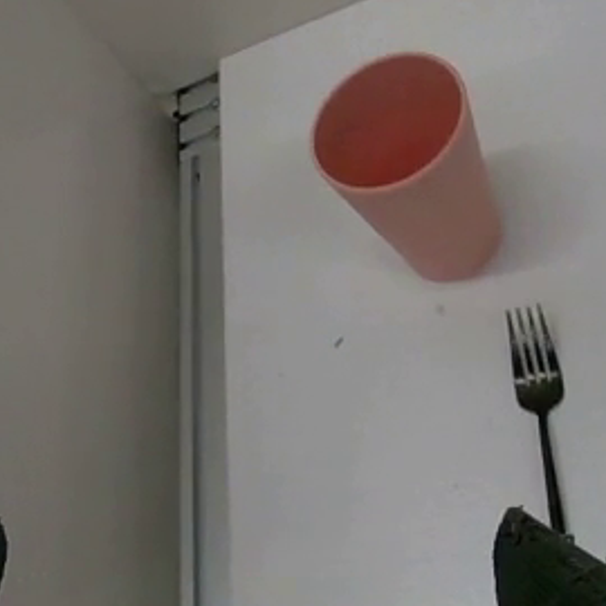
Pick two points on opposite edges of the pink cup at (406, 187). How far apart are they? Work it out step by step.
True size ~ 13.2 cm
Endpoints: (373, 64), (431, 279)
Size in pixels = sqrt((431 - 373)**2 + (279 - 64)**2) = 223 px
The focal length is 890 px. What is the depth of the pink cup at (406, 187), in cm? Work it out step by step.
Depth = focal length * true size / size in pixels = 890 * 13.2 / 223 = 52.7 cm
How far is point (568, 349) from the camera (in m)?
0.507
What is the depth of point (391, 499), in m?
0.525
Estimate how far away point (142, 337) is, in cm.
64.4
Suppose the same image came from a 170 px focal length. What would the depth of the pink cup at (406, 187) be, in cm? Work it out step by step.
Depth = focal length * true size / size in pixels = 170 * 13.2 / 223 = 10.1 cm
